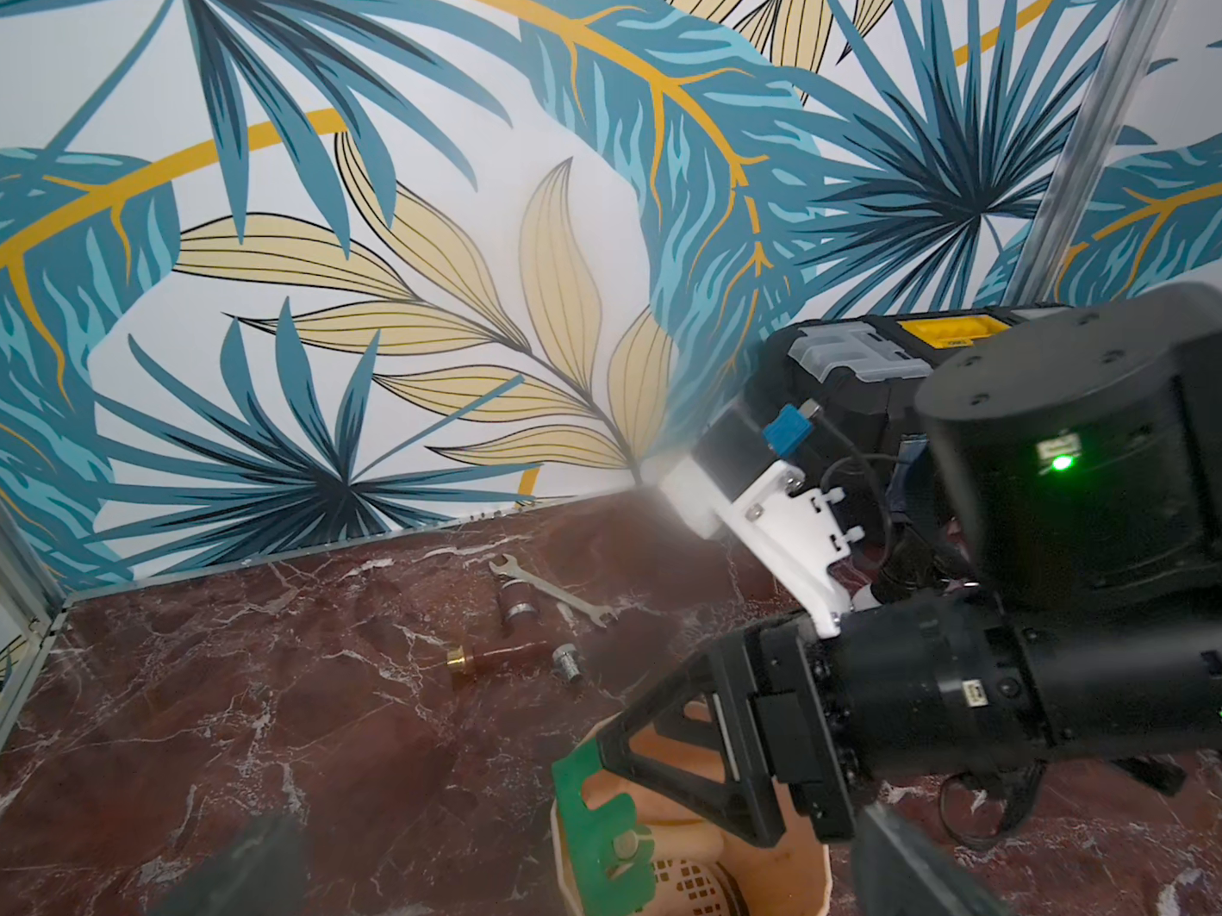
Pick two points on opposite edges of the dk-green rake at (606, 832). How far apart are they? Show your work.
Physical size ≈ 3.7 cm
Opposite edges: (566, 844), (639, 824)
Apparent size = √((639 - 566)² + (844 - 824)²) = 76 px
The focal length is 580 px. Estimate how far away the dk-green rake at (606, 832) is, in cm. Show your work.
Depth = focal length × physical size / apparent size = 580 × 3.7 / 76 = 28.2 cm
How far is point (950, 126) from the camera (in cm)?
64.5
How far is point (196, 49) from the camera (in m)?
0.426
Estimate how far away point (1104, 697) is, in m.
0.165
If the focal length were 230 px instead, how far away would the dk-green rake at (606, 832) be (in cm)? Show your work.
Depth = focal length × physical size / apparent size = 230 × 3.7 / 76 = 11.2 cm
